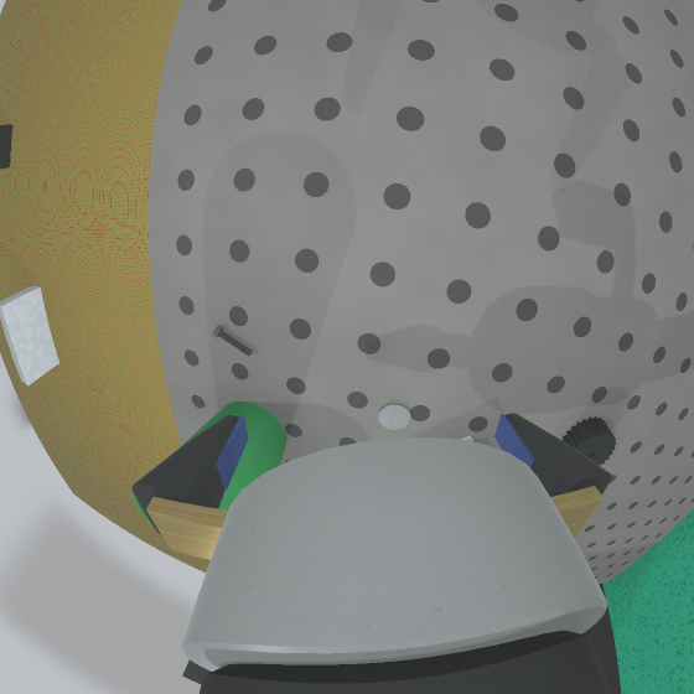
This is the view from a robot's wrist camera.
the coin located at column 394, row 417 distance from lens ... 20.2cm
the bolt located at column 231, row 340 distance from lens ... 19.4cm
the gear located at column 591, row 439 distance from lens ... 16.4cm
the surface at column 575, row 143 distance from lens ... 10.7cm
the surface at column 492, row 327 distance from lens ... 16.4cm
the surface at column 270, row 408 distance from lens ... 22.1cm
